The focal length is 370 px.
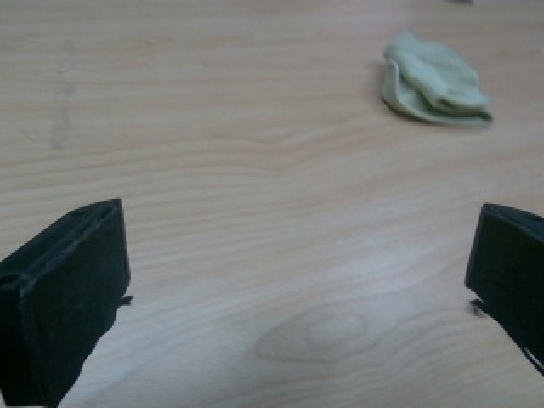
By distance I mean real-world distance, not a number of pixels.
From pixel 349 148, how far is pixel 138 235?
133 mm

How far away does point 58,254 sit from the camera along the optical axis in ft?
0.212

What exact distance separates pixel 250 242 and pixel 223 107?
118mm

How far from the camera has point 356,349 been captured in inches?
5.39

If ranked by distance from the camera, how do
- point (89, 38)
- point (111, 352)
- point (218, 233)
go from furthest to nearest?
point (89, 38) > point (218, 233) > point (111, 352)

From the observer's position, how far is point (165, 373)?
124 mm

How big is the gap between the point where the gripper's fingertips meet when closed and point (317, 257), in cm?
5.6

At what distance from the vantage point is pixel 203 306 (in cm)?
14.3

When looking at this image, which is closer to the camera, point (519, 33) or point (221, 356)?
point (221, 356)

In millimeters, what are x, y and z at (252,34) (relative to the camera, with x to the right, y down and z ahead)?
(-19, -160, 349)

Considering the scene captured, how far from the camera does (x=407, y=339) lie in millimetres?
142

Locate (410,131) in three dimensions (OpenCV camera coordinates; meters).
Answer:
(0.092, -0.048, 0.248)

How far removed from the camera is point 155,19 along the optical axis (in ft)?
1.166

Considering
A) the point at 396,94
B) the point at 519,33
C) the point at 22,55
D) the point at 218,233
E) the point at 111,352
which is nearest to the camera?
the point at 111,352

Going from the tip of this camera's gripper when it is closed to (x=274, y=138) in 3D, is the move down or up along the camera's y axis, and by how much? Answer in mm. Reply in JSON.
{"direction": "up", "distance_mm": 48}

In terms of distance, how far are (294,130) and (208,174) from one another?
0.227 feet

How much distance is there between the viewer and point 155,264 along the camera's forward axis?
6.10 inches

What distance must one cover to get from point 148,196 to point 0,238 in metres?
0.065

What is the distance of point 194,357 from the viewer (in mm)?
129

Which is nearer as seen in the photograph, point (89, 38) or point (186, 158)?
point (186, 158)

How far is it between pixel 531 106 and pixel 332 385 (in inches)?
11.12

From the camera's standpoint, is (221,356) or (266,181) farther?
(266,181)

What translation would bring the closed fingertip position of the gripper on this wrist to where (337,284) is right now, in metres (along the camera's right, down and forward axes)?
(0.020, 0.026, 0.042)

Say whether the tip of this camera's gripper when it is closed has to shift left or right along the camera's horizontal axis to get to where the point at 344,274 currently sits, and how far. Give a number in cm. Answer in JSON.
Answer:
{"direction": "right", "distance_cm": 2.4}

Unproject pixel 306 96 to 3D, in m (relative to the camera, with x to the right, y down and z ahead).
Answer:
(0.025, -0.079, 0.270)

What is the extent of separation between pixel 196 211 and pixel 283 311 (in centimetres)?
6.6

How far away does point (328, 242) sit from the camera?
172 mm
